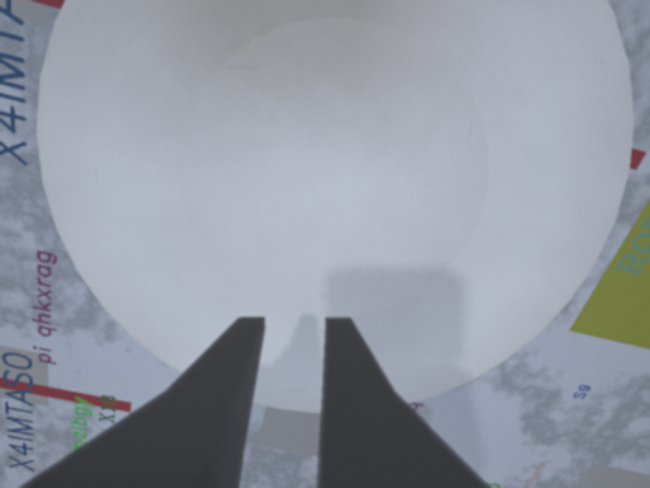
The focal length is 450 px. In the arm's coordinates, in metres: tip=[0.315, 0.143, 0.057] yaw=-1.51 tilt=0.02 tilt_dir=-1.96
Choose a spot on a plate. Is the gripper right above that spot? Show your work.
Plate: at (337, 174)
Where the gripper would land: (309, 188)
Gap right in the image ≈ 0.012 m
Gap up in the image ≈ 0.006 m
Image right, in the arm's axes = (cos(yaw), sin(yaw)) = (cos(-1.51), sin(-1.51)) = (0.061, -0.998)
Image up, in the arm's axes = (-sin(yaw), cos(yaw)) = (0.998, 0.061)
Move = gap right · image right + gap up · image up = 0.012 · (0.061, -0.998) + 0.006 · (0.998, 0.061) = (0.007, -0.012) m
Target = tip + move = (0.315, 0.143) + (0.007, -0.012) = (0.322, 0.131) m
Length of the move = √(0.007² + (-0.012)²) = 0.014 m
Lined up (within 0.02 m)? 0.014 < 0.02, so yes
